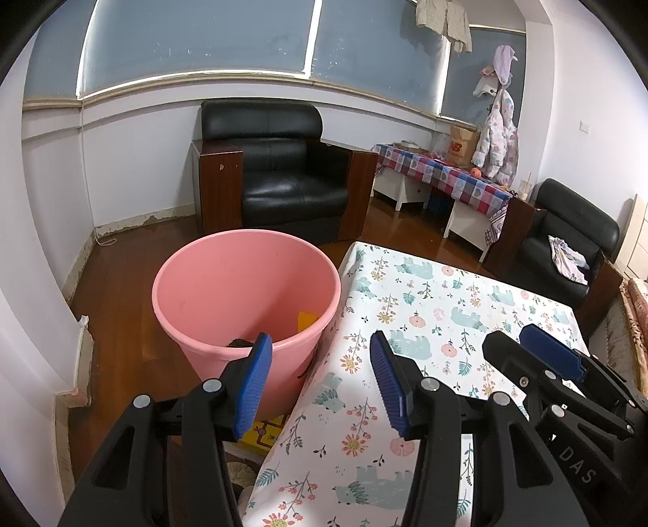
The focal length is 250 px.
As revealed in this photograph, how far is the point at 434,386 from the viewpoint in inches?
2.91

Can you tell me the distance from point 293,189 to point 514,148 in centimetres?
176.7

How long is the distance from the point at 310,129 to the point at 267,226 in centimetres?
82.5

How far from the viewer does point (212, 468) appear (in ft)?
0.139

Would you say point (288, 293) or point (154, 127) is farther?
point (154, 127)

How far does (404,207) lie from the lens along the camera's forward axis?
86.59 inches

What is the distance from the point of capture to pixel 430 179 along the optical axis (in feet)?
5.483

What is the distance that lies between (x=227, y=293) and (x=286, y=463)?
29.2 cm

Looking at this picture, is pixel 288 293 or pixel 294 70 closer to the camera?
pixel 288 293

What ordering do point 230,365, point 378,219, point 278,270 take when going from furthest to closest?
point 378,219 > point 278,270 > point 230,365

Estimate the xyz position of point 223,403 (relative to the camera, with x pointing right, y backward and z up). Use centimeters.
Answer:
(-3.3, -7.0, -4.2)

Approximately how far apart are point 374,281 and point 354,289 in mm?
47

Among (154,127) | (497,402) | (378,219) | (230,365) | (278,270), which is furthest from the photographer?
(378,219)

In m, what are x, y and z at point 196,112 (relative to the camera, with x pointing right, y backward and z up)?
(-0.799, -1.186, 1.031)

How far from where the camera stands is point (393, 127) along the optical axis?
1.977m

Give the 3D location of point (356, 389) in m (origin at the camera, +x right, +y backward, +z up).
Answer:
(0.032, -0.218, -0.108)

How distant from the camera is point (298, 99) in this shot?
1434 millimetres

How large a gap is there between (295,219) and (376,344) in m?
1.111

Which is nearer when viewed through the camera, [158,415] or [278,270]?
[158,415]

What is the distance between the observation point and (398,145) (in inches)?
81.11

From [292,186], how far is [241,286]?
34.84 inches

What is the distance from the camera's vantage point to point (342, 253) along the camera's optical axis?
4.482 feet

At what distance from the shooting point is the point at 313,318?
354mm
